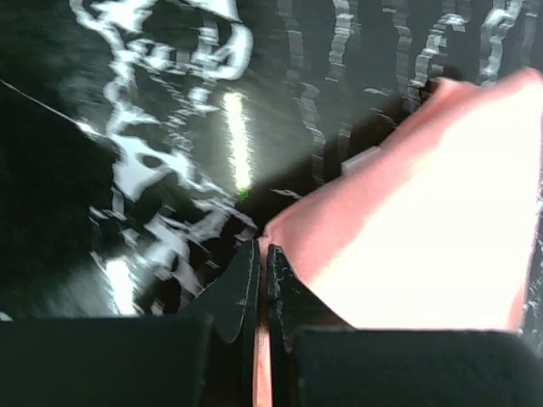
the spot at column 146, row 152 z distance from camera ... 140 millimeters.
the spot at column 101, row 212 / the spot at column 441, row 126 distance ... 160 millimeters.
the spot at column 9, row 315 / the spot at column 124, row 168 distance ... 60 millimeters.
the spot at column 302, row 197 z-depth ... 189 millimeters.
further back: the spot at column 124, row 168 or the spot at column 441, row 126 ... The spot at column 441, row 126.
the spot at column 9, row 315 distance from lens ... 130 millimeters.
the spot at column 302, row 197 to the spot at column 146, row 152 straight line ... 77 millimeters.
